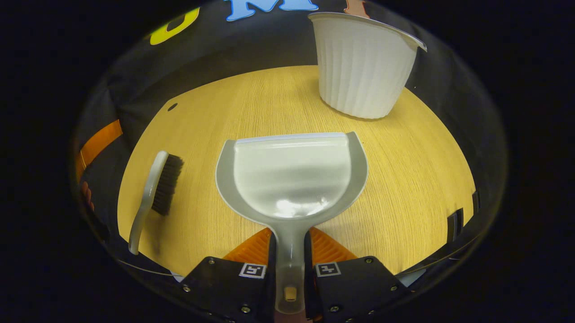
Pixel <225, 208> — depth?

19.3 cm.

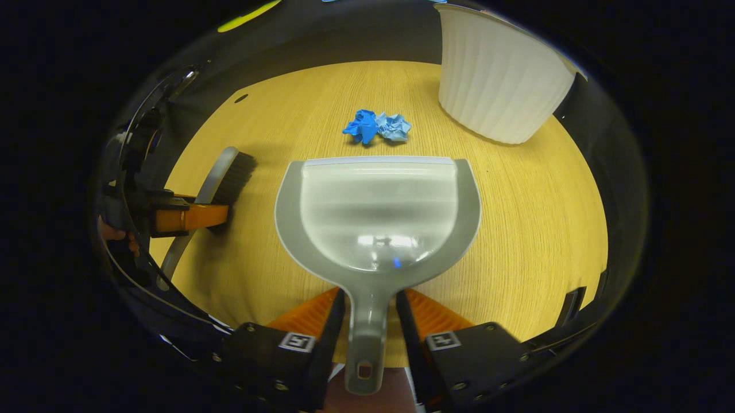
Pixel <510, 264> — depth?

14.6 cm.

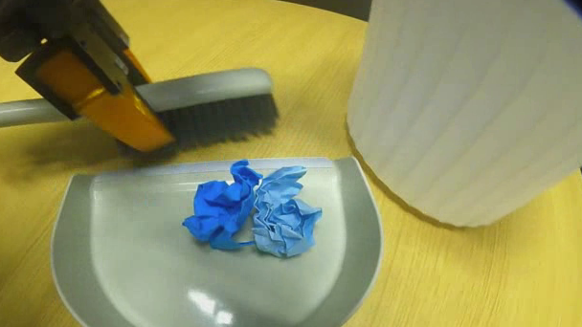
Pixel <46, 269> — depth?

15.4 cm.

